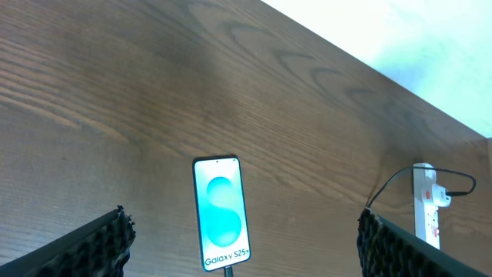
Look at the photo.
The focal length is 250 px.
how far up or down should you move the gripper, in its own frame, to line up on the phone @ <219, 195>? The gripper should go 16.9 centimeters down.
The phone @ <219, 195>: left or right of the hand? Should be left.
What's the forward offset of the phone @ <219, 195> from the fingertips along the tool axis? 22.7 centimeters forward.
